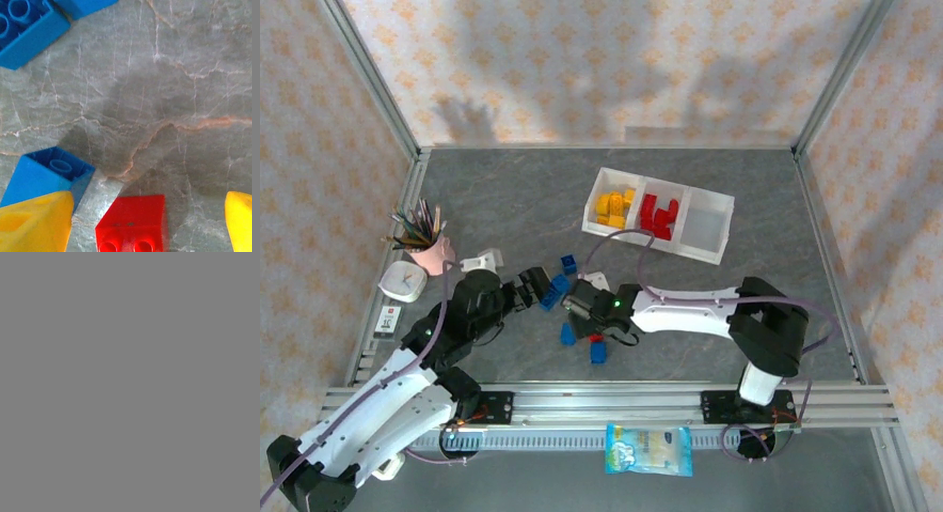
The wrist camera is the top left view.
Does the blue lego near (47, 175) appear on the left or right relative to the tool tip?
left
